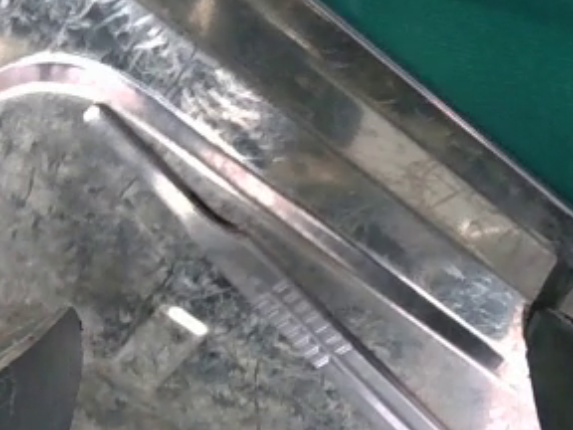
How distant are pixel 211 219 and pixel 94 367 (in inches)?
1.93

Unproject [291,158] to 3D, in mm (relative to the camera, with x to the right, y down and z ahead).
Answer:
(1, -10, 133)

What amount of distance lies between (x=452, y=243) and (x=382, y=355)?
3.0 centimetres

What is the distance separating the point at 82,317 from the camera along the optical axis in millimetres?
161

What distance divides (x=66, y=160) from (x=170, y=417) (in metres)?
0.065

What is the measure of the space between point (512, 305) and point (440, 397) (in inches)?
1.08

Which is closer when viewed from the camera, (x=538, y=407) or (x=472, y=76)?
(x=472, y=76)

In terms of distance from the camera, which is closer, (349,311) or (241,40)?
(241,40)

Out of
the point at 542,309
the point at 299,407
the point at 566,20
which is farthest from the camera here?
the point at 299,407

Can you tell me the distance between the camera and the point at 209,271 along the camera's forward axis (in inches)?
5.88

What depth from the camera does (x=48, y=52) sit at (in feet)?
0.425

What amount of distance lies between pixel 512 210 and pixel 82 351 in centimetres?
9.1

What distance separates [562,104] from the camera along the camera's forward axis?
0.394 feet

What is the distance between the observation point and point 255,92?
0.127m

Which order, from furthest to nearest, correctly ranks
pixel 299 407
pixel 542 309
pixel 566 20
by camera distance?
pixel 299 407, pixel 542 309, pixel 566 20

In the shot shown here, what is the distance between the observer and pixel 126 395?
17.1cm

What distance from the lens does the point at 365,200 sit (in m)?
0.135

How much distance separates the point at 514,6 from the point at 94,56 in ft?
0.217

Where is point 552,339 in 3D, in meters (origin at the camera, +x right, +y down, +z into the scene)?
(0.046, 0.022, 0.134)

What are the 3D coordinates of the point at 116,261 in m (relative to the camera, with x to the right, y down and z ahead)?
(-0.033, 0.009, 0.152)

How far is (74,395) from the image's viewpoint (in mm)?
146

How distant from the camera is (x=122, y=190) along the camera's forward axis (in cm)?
14.2

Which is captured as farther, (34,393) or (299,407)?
(299,407)
